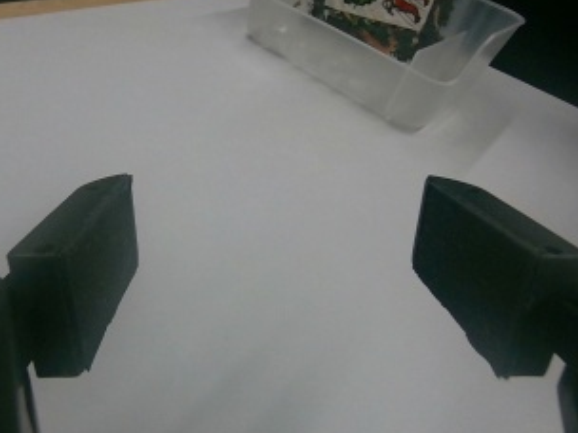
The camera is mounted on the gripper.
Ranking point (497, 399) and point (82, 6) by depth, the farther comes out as point (82, 6).
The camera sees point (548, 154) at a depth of 16.9 inches.
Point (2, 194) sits 8.3 inches from the camera.
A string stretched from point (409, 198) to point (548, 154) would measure 8.2 inches.
